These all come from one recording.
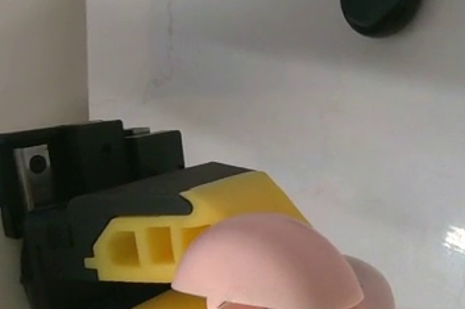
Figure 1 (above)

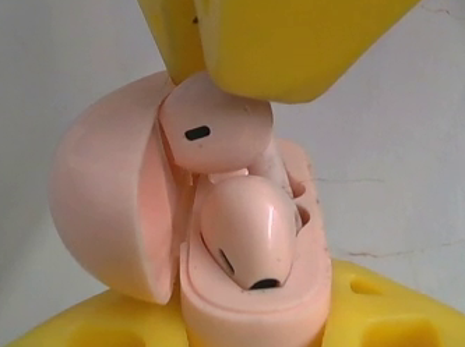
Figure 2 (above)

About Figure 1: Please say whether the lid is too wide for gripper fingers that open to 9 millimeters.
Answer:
Yes.
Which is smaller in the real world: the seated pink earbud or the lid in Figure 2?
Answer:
seated pink earbud
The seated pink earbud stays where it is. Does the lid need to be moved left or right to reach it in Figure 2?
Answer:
right
